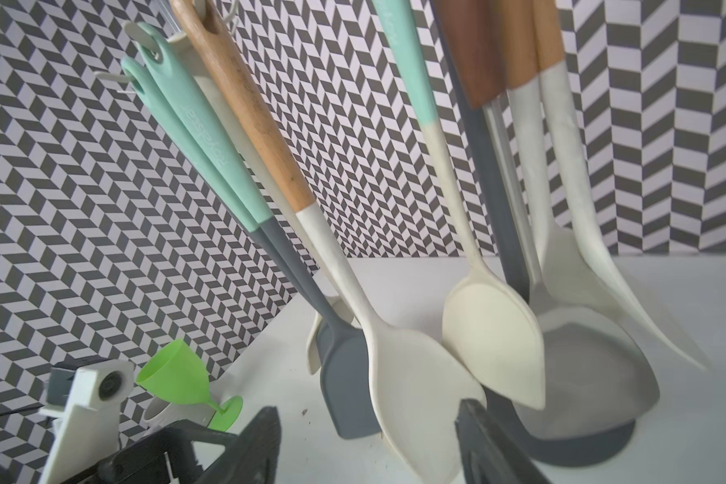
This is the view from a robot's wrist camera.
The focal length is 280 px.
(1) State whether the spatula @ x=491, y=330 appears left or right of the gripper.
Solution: Right.
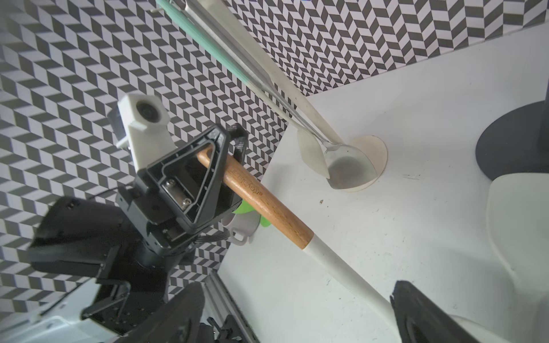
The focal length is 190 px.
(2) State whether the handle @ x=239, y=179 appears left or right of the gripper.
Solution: Left.
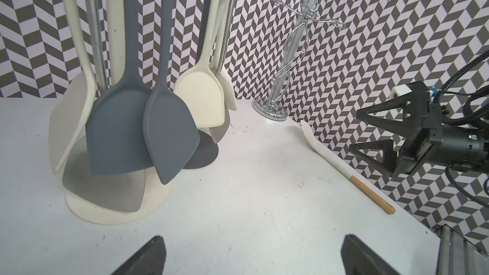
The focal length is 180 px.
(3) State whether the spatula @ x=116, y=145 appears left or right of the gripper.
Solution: Left.
